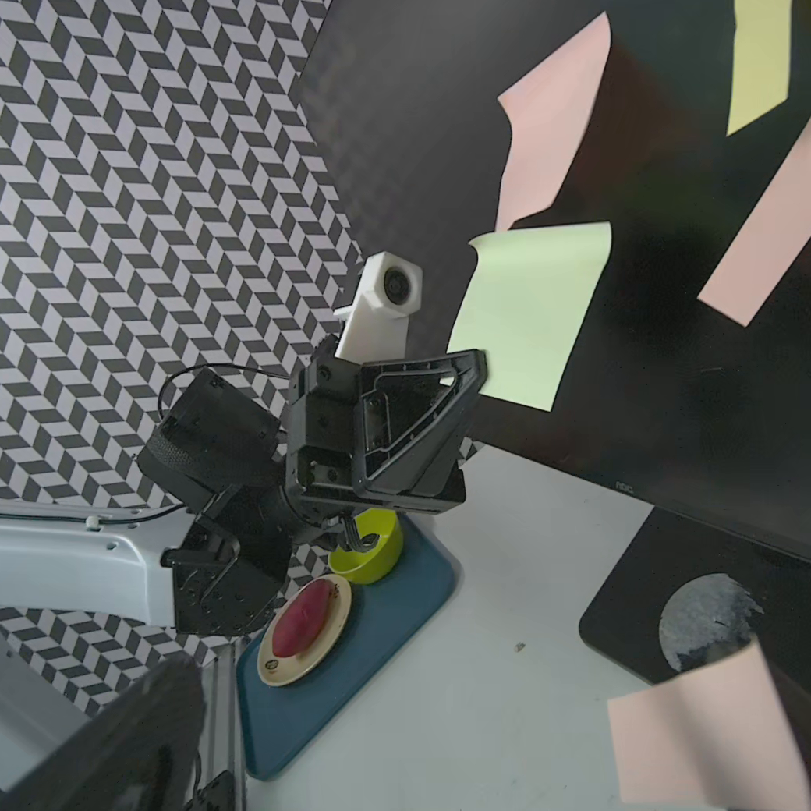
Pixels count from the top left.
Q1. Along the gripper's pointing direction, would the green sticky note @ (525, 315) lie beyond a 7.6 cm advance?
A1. Yes

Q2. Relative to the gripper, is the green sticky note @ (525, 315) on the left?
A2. No

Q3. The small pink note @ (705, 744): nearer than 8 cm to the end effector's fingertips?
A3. Yes

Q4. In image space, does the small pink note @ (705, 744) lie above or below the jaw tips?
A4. Below

